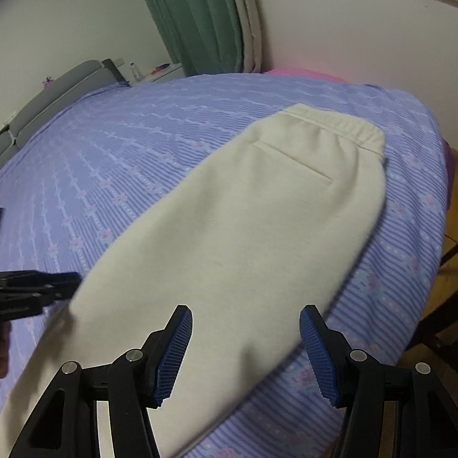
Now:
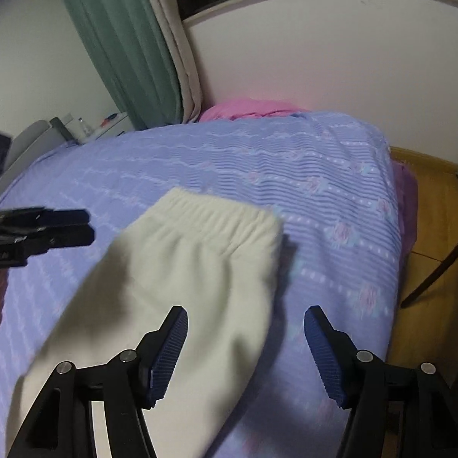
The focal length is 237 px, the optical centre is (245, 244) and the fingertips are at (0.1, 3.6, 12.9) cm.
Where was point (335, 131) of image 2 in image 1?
[403, 102]
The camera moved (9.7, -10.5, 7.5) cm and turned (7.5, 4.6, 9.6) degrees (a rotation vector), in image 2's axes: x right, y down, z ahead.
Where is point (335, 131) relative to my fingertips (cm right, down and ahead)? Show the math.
Match in image 1: (403, 102)
Lens distortion: too large to triangulate
Depth by eye ≈ 26.8 cm
Right of the camera ≈ 11.7 cm
Down from the camera ≈ -14.8 cm
Offset = (right, down, depth) − fingertips = (11.7, -14.8, 26.8) − (0.1, 3.6, 12.9) = (11.6, -18.4, 13.9) cm
Between the fingers? no
